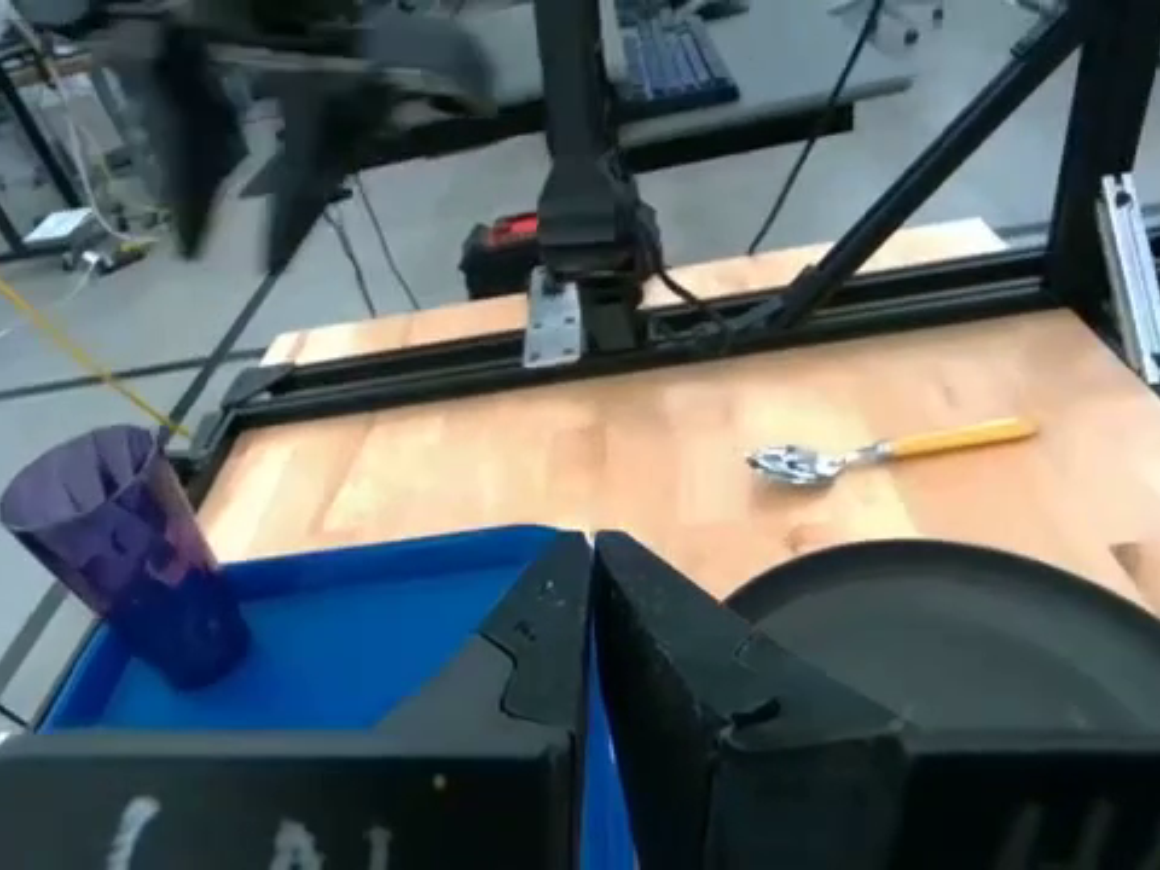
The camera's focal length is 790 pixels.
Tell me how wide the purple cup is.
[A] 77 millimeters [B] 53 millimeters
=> [A]
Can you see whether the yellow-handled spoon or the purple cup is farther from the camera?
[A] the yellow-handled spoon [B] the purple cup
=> [A]
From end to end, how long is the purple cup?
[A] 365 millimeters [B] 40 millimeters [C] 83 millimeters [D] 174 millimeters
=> [D]
